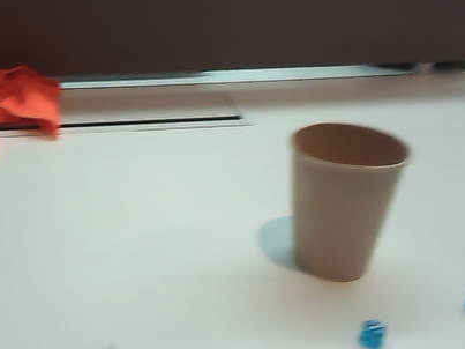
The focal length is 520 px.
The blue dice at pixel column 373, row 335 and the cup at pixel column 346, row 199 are 80 mm apart.
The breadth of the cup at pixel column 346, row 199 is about 63 mm.
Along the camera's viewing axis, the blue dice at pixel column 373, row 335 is 304 mm out.
